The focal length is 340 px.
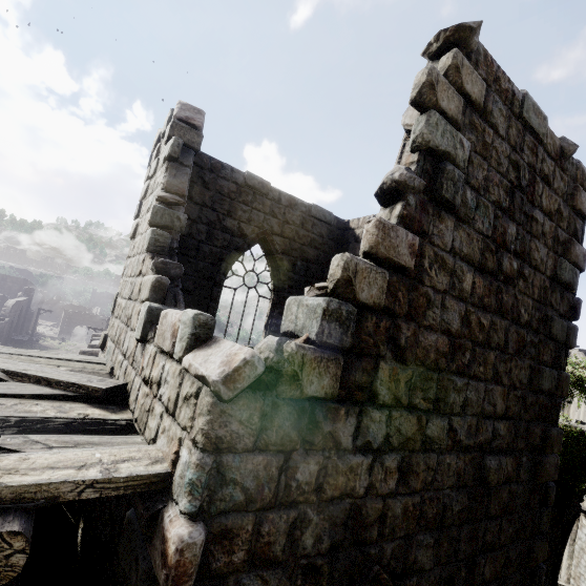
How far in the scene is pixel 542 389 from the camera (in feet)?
16.5

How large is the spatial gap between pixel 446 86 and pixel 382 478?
3.87 meters

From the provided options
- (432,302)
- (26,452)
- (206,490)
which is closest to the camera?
(206,490)

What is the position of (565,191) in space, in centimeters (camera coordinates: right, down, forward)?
(415, -155, 539)

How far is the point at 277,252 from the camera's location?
8.93 metres

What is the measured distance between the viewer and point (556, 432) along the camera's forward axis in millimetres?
5301

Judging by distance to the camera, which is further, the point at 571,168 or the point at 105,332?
the point at 105,332

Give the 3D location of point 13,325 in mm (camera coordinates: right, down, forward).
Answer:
(-31063, 3564, 35633)

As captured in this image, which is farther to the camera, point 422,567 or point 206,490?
point 422,567

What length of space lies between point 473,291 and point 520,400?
196 cm

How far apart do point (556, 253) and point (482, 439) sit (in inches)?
121

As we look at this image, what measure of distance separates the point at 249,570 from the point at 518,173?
5215 millimetres

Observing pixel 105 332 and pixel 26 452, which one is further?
pixel 105 332

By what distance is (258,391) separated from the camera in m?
2.38

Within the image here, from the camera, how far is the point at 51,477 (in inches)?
81.0

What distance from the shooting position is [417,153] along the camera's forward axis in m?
3.43

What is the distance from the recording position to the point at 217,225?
800cm

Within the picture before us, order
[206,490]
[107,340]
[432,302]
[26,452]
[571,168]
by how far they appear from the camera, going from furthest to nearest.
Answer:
[107,340], [571,168], [432,302], [26,452], [206,490]

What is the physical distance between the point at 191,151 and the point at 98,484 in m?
5.53

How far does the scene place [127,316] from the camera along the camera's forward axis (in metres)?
5.40

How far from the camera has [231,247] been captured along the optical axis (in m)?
8.22

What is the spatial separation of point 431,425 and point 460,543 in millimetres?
1643

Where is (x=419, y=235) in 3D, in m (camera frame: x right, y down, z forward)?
(1.23, -0.56, 3.38)
